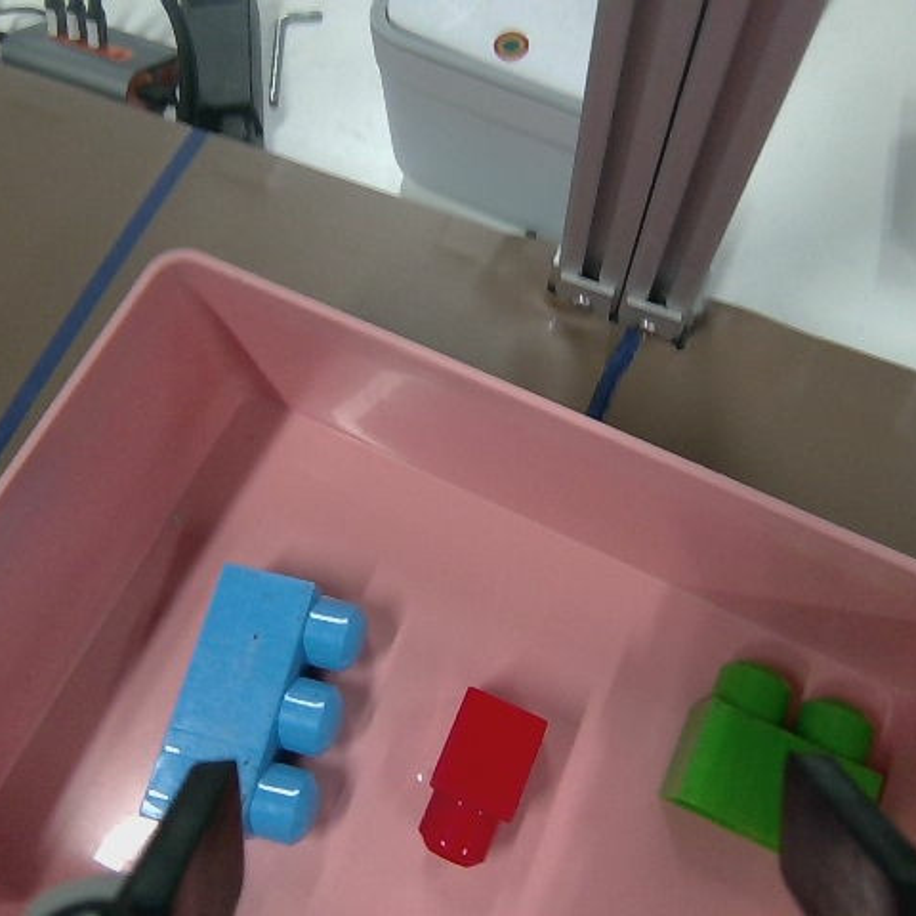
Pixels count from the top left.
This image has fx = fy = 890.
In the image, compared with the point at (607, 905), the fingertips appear higher.
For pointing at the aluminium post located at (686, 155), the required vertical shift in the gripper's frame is up.
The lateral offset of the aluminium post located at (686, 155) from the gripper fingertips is 70 millimeters right.
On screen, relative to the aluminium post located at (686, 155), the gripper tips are lower.
